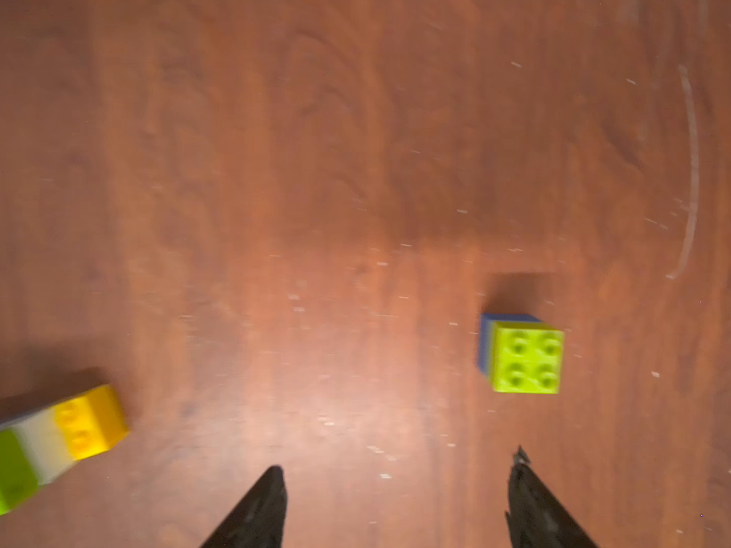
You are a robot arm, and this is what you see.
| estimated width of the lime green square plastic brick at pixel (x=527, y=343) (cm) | 3.5 |
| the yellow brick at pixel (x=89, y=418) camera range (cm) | 18.6 |
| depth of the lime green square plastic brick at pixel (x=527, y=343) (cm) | 17.0 |
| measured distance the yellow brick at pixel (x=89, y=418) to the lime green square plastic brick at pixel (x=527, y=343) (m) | 0.234 |
